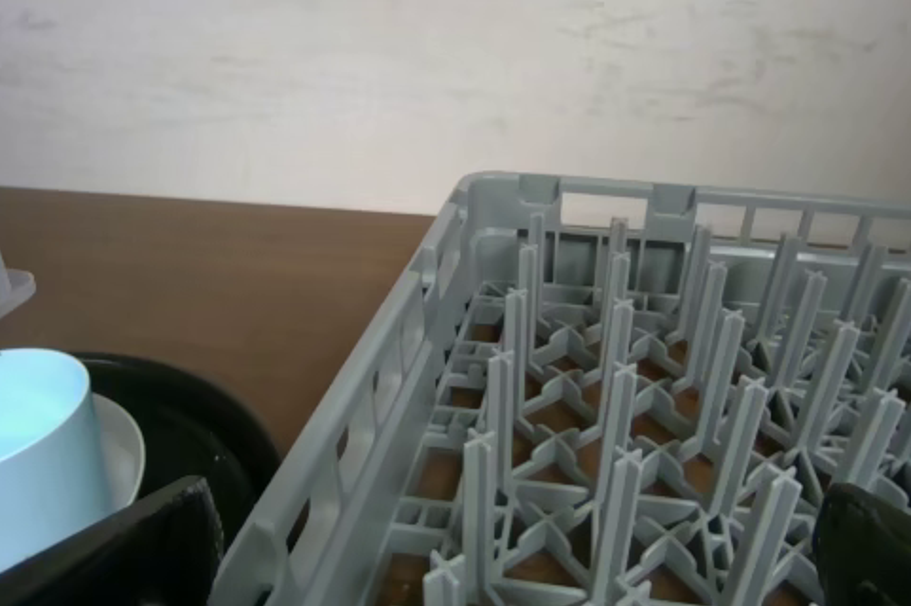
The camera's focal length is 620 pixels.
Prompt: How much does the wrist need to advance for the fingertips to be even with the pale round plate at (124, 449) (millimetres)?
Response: 174 millimetres

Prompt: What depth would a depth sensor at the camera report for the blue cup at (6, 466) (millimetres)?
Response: 209 millimetres

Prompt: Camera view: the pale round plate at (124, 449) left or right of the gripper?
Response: left

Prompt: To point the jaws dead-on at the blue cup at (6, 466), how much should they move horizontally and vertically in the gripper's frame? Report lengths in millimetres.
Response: left: 173 millimetres; down: 72 millimetres

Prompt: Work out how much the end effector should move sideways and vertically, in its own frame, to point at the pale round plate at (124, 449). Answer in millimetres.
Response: left: 196 millimetres; down: 133 millimetres

